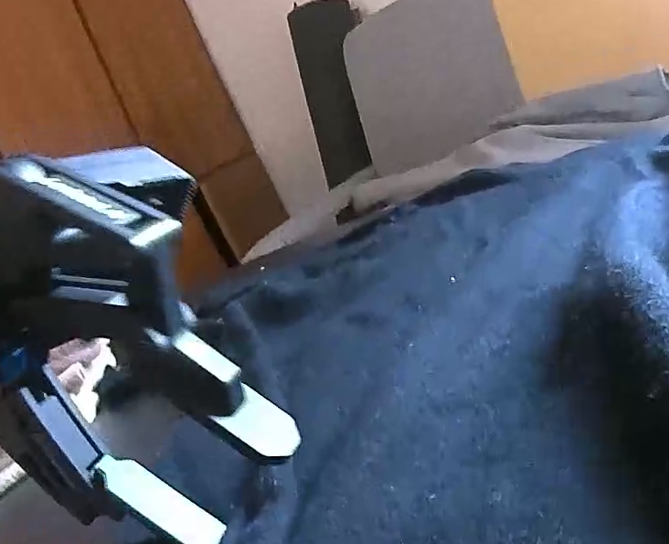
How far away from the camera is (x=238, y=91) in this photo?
1.643 meters

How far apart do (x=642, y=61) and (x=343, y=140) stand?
2.292ft

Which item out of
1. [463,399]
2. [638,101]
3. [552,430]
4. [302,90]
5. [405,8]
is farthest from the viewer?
[302,90]

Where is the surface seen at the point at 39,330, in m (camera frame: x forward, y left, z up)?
(0.159, 0.093, -0.012)

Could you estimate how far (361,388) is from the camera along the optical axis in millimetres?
225

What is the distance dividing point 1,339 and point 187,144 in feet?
4.721

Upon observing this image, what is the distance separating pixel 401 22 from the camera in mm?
1140

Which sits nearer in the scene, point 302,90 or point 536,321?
point 536,321

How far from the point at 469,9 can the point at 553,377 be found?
3.457 ft

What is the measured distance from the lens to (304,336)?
31.8 centimetres

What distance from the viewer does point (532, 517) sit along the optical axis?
12.2cm

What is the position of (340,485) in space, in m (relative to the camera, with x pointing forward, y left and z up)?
(0.168, -0.001, -0.067)

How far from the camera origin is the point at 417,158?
117.0cm

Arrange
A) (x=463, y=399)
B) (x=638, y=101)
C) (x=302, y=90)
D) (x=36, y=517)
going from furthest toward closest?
(x=302, y=90)
(x=638, y=101)
(x=36, y=517)
(x=463, y=399)

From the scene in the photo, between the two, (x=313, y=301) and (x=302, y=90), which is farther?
(x=302, y=90)

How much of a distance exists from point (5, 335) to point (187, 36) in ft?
5.378

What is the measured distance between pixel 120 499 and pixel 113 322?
0.197ft

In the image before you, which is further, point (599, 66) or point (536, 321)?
point (599, 66)

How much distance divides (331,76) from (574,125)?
65.5cm

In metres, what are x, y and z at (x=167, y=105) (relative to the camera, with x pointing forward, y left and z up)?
(1.478, 0.473, 0.479)

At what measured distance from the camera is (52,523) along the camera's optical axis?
1.084 ft

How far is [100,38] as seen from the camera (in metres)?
1.341

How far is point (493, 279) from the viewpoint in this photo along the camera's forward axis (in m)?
0.260
